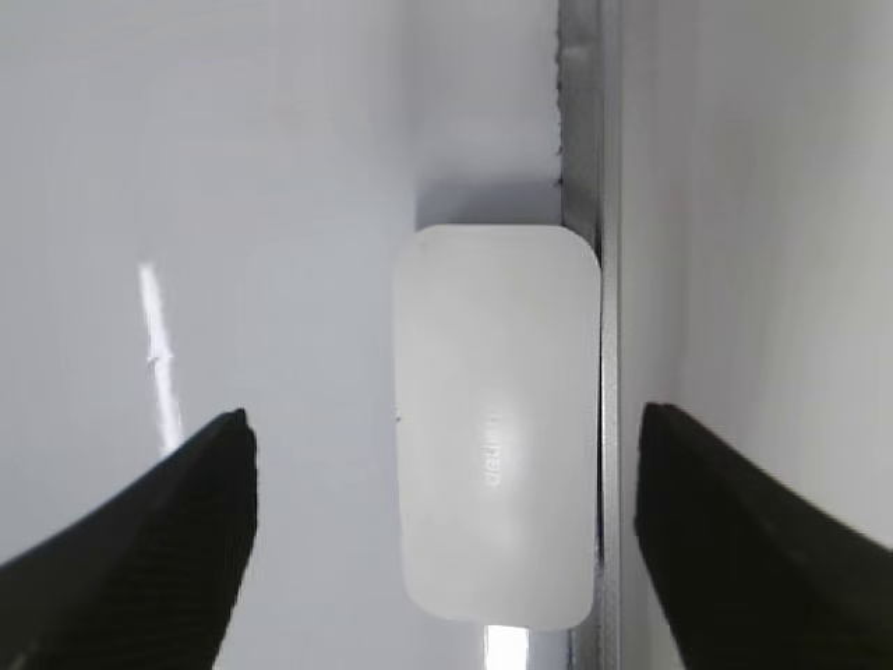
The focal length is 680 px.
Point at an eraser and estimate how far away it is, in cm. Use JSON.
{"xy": [496, 418], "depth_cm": 21.5}
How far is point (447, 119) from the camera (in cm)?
21.7
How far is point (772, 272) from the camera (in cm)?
21.4
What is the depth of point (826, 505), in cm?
22.8
